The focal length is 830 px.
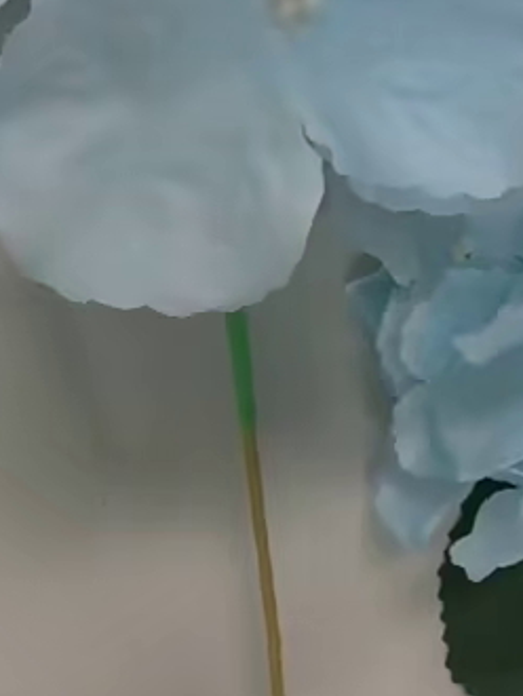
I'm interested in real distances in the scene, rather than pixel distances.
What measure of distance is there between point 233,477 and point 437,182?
0.114 metres

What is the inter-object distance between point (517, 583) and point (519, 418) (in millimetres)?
66

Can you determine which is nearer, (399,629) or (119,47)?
(119,47)

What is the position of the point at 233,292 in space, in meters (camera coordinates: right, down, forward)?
(-0.003, -0.006, 0.088)

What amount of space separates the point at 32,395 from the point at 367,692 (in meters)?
0.113

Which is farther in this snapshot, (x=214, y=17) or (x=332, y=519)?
(x=332, y=519)

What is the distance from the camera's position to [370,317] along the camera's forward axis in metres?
0.206

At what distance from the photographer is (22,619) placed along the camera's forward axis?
167 millimetres

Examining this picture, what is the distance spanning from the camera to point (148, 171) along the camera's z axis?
0.088 meters

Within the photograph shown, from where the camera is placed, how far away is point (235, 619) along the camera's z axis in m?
0.189

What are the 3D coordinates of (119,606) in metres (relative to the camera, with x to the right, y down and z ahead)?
(-0.031, 0.057, 0.177)

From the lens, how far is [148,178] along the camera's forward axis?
89 millimetres

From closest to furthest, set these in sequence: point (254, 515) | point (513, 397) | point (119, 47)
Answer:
point (119, 47) → point (513, 397) → point (254, 515)

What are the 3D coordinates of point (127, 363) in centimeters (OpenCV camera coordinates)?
(-2.9, 0.4, 18.0)

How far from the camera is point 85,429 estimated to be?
175 millimetres

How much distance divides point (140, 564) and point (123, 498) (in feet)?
0.051

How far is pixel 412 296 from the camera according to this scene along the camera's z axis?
0.191m

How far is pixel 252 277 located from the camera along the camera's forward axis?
8.8 cm

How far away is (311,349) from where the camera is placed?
0.656 ft

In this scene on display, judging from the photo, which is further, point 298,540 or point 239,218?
point 298,540

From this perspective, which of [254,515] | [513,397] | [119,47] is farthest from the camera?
[254,515]

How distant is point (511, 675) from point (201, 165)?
0.178 m

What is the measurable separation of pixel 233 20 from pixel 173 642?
0.139m
